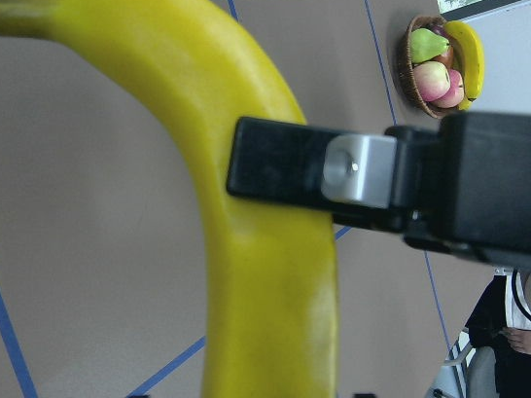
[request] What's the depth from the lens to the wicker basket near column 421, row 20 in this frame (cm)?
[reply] 99.2 cm
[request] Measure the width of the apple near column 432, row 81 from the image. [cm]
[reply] 6.8 cm
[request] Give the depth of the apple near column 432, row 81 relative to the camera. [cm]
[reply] 93.0 cm
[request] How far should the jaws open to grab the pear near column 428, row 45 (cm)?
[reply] 7.7 cm
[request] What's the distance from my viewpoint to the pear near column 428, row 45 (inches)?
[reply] 36.5 in
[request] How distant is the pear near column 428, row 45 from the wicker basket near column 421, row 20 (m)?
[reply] 0.097 m
